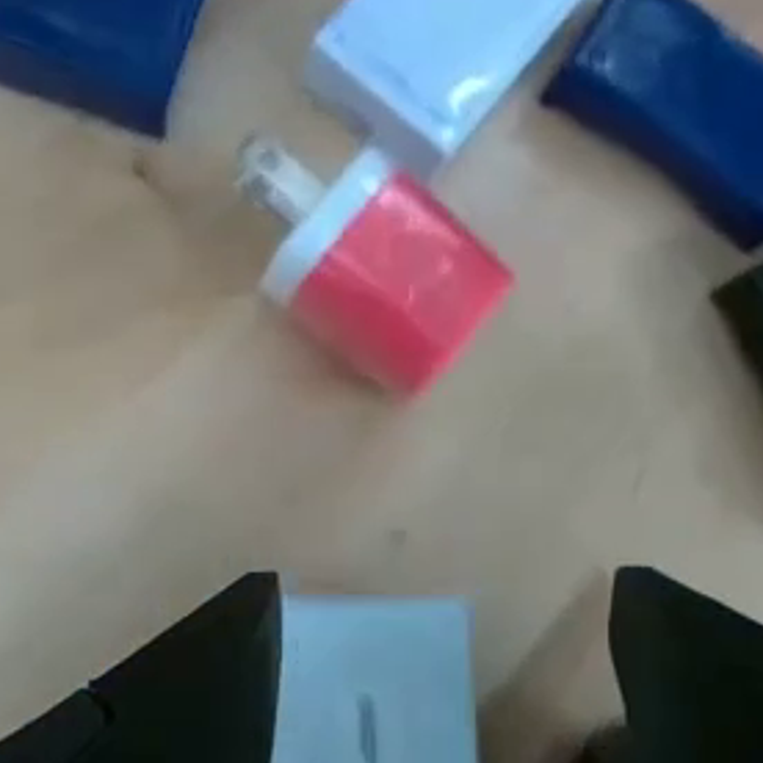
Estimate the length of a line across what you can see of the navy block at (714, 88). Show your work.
Physical span ≈ 3.5 cm
Endpoints: (657, 168), (747, 45)
Span in pixels = √((747 − 657)² + (168 − 45)²) = 152 px
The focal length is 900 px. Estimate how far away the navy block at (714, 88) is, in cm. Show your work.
Depth = focal length × physical span / span in pixels = 900 × 3.5 / 152 = 20.7 cm
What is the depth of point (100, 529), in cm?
15.8
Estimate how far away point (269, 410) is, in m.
0.171
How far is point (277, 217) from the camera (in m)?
0.173
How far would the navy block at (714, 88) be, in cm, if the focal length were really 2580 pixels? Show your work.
Depth = focal length × physical span / span in pixels = 2580 × 3.5 / 152 = 59.4 cm
